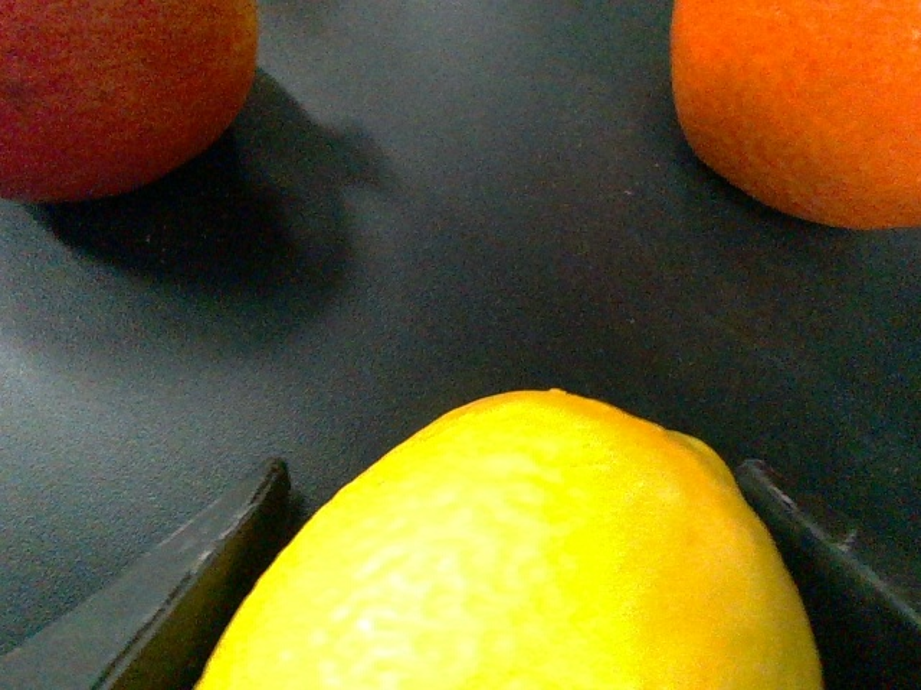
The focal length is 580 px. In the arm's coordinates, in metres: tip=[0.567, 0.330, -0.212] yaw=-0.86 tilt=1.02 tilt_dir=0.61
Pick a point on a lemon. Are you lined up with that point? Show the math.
Lemon: at (533, 605)
Where the gripper would land, going straight down: (505, 480)
Error right in the image ≈ -0.007 m, after correcting for the viewing angle (in raw pixels, the point is right of the landing spot)
Error up in the image ≈ -0.024 m
Image right, in the arm's axes = (cos(yaw), sin(yaw)) = (cos(-0.86), sin(-0.86)) = (0.652, -0.758)
Image up, in the arm's axes = (-sin(yaw), cos(yaw)) = (0.758, 0.652)
Move = error right × image right + error up × image up = -0.007 × (0.652, -0.758) + (-0.024) × (0.758, 0.652) = (-0.023, -0.010) m
Goal = tip + move = (0.567, 0.330) + (-0.023, -0.010) = (0.544, 0.320) m
Distance to move = √((-0.023)² + (-0.010)²) = 0.025 m
Lined up (within 0.02 m)? 0.025 ≥ 0.02, so no
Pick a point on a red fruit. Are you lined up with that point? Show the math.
Red fruit: at (117, 86)
Where the gripper would land, going straight down: (505, 480)
Error right in the image ≈ -0.067 m
Error up in the image ≈ 0.047 m
Image right, in the arm's axes = (cos(yaw), sin(yaw)) = (cos(-0.86), sin(-0.86)) = (0.652, -0.758)
Image up, in the arm's axes = (-sin(yaw), cos(yaw)) = (0.758, 0.652)
Move = error right × image right + error up × image up = -0.067 × (0.652, -0.758) + 0.047 × (0.758, 0.652) = (-0.008, 0.081) m
Goal = tip + move = (0.567, 0.330) + (-0.008, 0.081) = (0.559, 0.411) m
Distance to move = √((-0.008)² + 0.081²) = 0.081 m
Lined up (within 0.02 m)? 0.081 ≥ 0.02, so no
